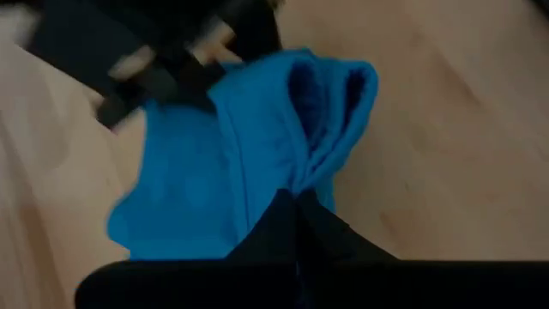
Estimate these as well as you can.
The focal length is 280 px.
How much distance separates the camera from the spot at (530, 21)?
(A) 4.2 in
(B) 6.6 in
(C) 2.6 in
(B) 6.6 in
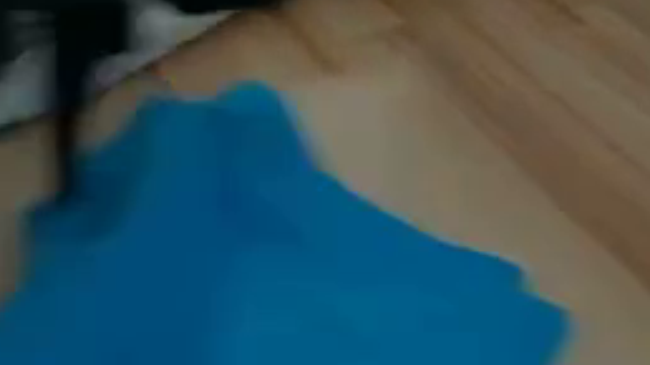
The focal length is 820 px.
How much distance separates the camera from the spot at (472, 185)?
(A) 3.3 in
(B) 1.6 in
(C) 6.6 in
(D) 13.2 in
(D) 13.2 in
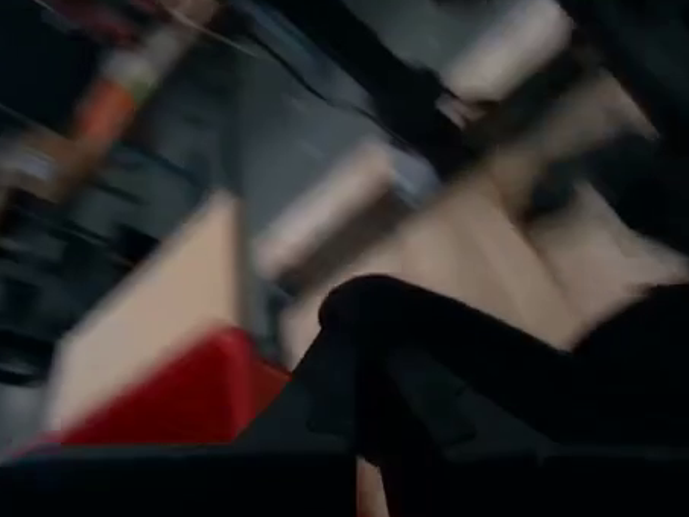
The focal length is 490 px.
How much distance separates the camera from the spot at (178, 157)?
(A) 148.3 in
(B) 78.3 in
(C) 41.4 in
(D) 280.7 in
(A) 148.3 in
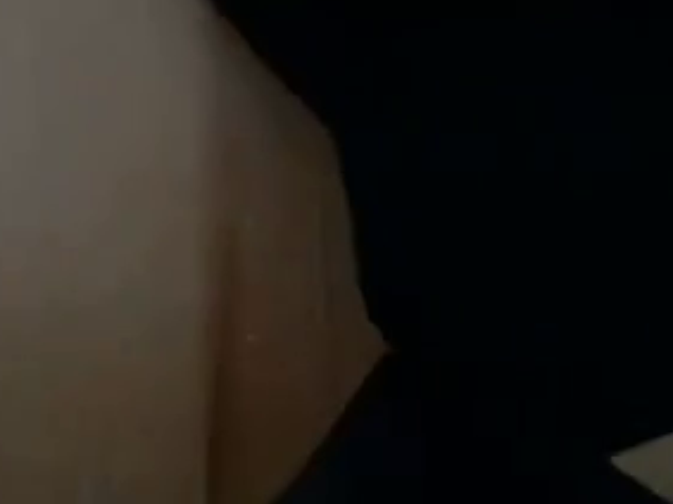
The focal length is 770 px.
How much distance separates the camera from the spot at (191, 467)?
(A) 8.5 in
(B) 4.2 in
(B) 4.2 in
